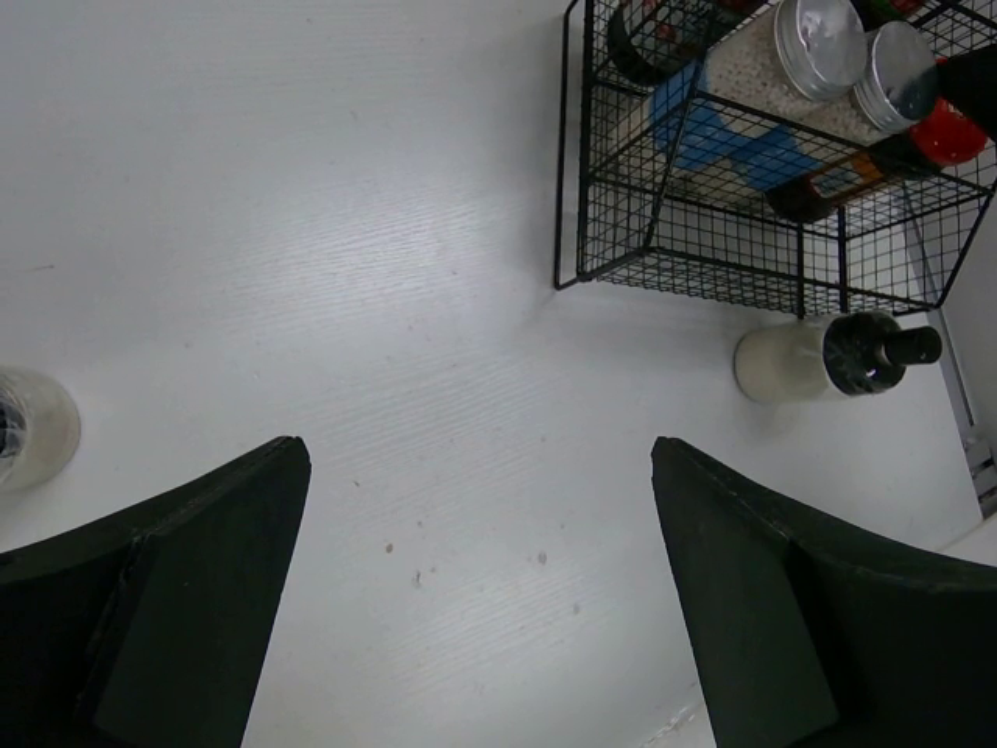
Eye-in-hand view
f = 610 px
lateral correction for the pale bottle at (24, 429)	Left by 19.4cm.
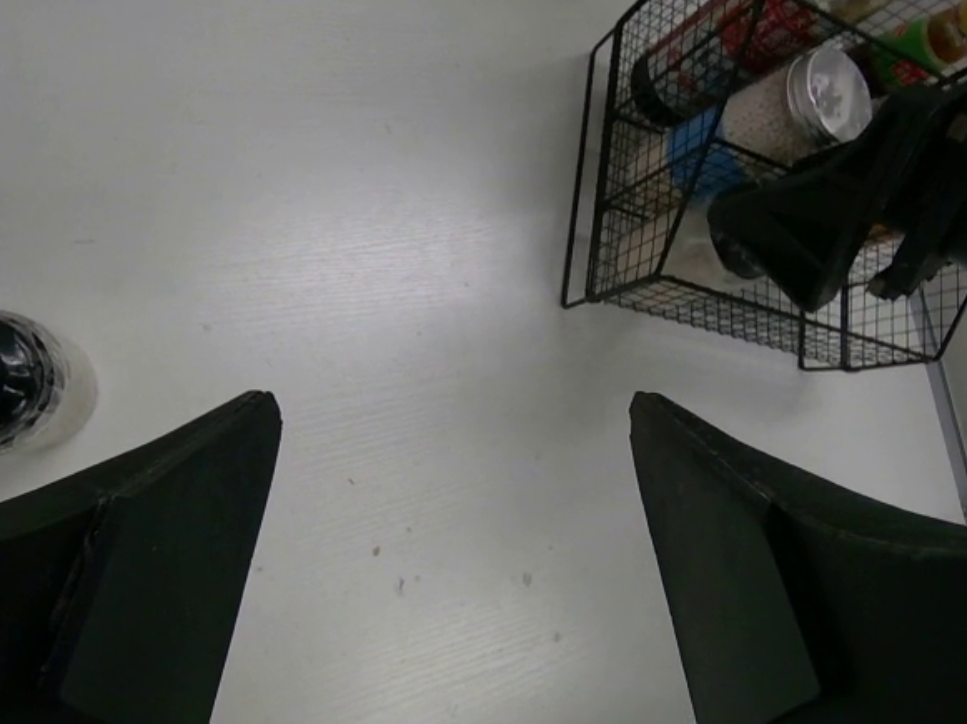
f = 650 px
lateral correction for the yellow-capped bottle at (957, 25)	Right by 28.4cm.
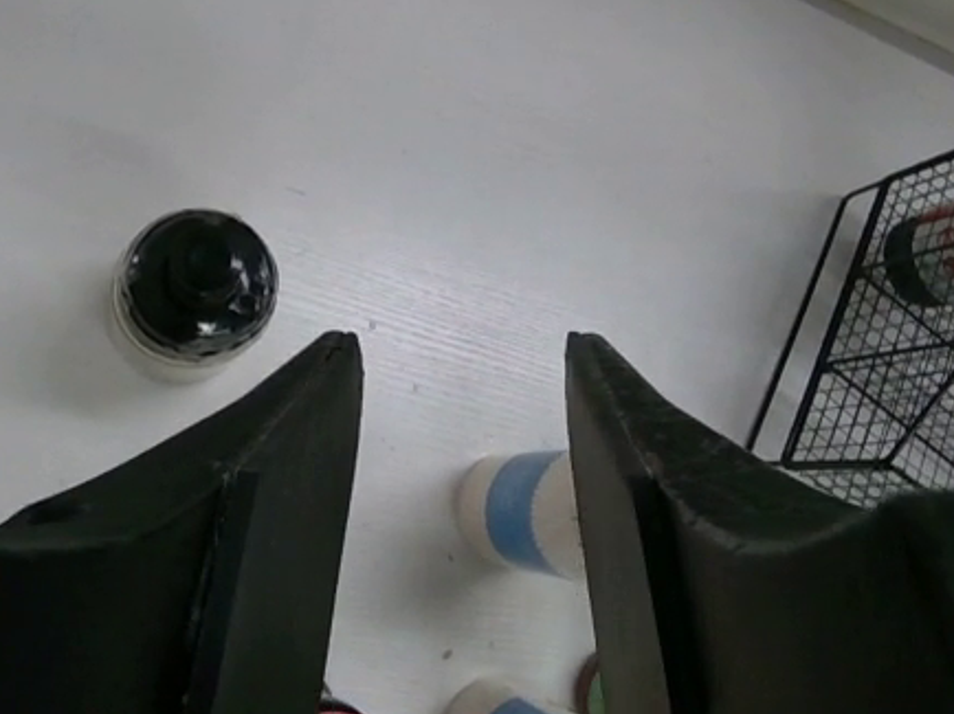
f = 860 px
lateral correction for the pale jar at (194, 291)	Left by 10.4cm.
